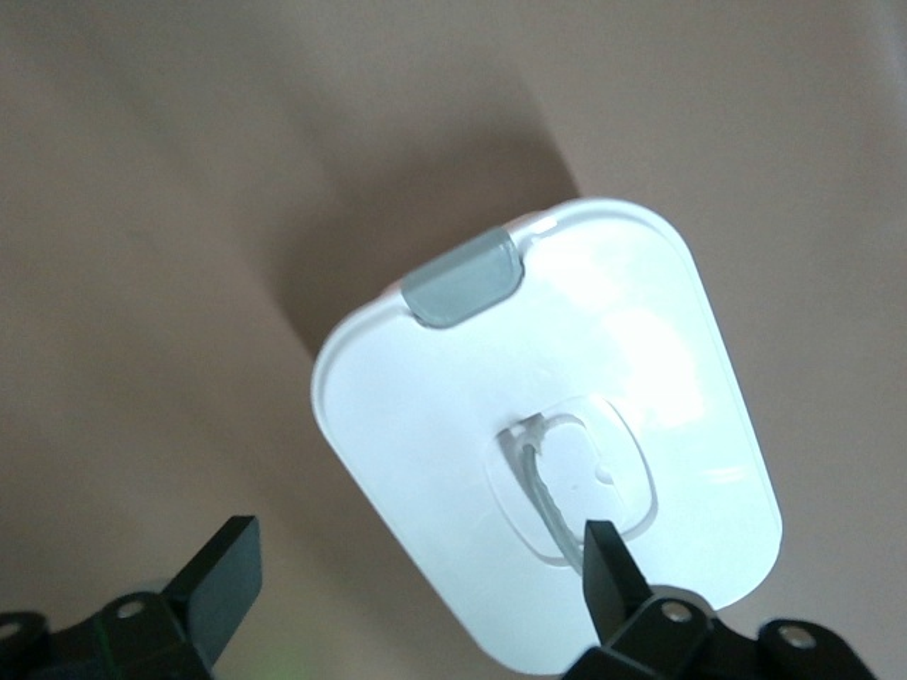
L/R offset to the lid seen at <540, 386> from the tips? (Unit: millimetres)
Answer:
58 mm right
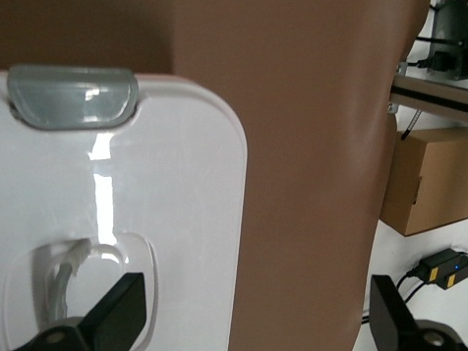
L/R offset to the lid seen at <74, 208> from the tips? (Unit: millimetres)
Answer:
122 mm left
